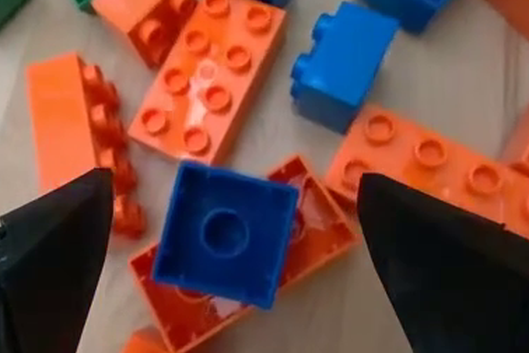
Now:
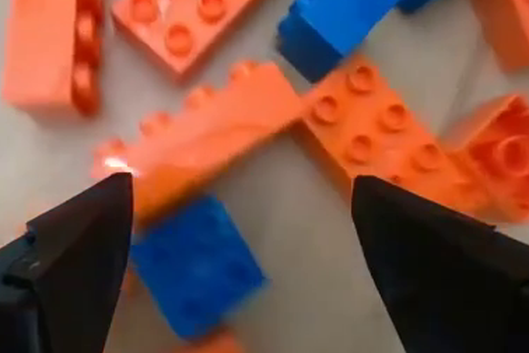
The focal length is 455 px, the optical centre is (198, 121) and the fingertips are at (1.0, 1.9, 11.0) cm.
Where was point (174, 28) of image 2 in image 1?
[188, 131]
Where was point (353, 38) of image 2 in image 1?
[361, 86]
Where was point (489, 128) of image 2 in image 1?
out of view
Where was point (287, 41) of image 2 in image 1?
[302, 105]
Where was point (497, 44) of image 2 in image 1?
[528, 30]
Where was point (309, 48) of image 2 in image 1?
[323, 107]
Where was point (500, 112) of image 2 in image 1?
out of view
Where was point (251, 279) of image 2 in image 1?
out of view
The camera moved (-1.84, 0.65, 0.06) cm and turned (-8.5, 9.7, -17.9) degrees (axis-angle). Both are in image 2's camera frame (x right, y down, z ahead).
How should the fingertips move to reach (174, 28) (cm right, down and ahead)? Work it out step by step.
Match in image 1: (188, 131)
Lens distortion: small
Without the rotation = (188, 131) rotated by (8.5, -9.7, 17.9) degrees = (119, 48)
Disparity in x = 119 - 174 = -55 px
Pixels from centre = 119 - 198 = -79 px
Depth = (focal length * move right - pixels from centre * move ahead) / disparity = (455 * (-1.84) - (-79) * 0.06) / (-55) = (-837.2 - (-4.74)) / (-55) = -832.46 / (-55) = 15.1 cm
Right of the camera = (x - centre x) * depth / focal length = (174 - 198) * 15.1 / 455 = -0.8 cm
Down from the camera = (y - centre y) * depth / focal length = (28 - 121) * 15.1 / 455 = -3.1 cm
Offset = (right, down, depth) - fingertips = (-0.8, -3.1, 15.1) - (1.0, 1.9, 11.0) = (-1.8, -5.0, 4.1) cm
Between the fingers? no
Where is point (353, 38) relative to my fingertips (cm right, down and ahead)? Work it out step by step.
Match in image 1: (361, 86)
Lens distortion: small
Without the rotation = (361, 86) rotated by (8.5, -9.7, 17.9) degrees = (294, 60)
Disparity in x = 294 - 353 = -59 px
Pixels from centre = 294 - 198 = 96 px
Depth = (focal length * move right - pixels from centre * move ahead) / disparity = (455 * (-1.84) - 96 * 0.06) / (-59) = (-837.2 - 5.76) / (-59) = -842.96 / (-59) = 14.3 cm
Right of the camera = (x - centre x) * depth / focal length = (353 - 198) * 14.3 / 455 = 4.9 cm
Down from the camera = (y - centre y) * depth / focal length = (38 - 121) * 14.3 / 455 = -2.6 cm
Offset = (right, down, depth) - fingertips = (4.9, -2.6, 14.3) - (1.0, 1.9, 11.0) = (3.9, -4.5, 3.3) cm
Between the fingers? no
